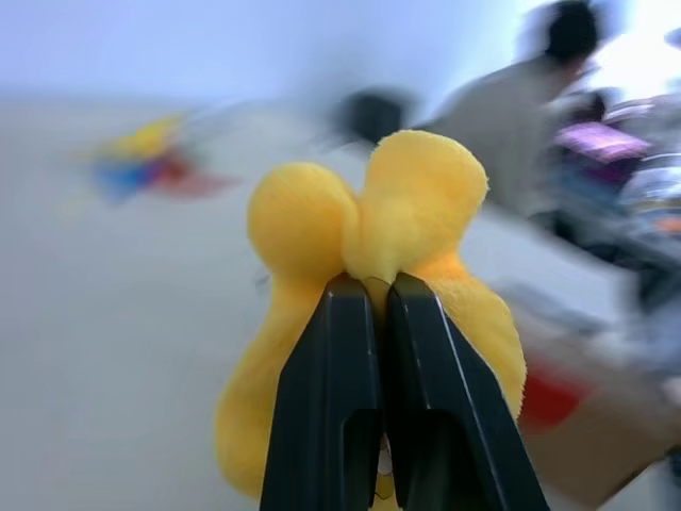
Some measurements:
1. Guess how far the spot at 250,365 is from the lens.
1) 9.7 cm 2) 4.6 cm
1
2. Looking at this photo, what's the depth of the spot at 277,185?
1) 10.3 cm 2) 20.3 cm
1
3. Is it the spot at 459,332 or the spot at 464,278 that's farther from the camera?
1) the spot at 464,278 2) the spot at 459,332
1
